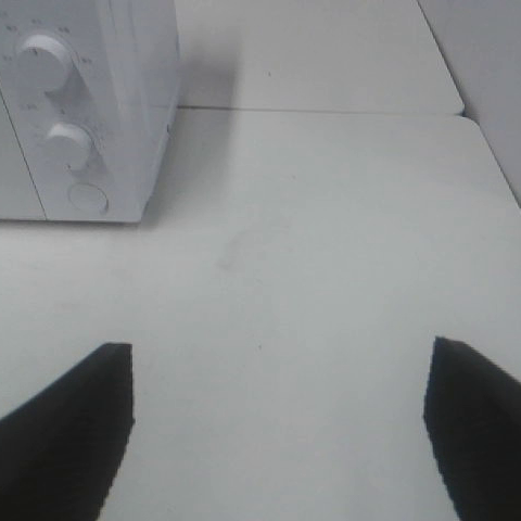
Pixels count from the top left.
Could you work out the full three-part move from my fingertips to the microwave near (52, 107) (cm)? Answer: That's 18.0 cm to the left, 1.3 cm up and 36.2 cm forward.
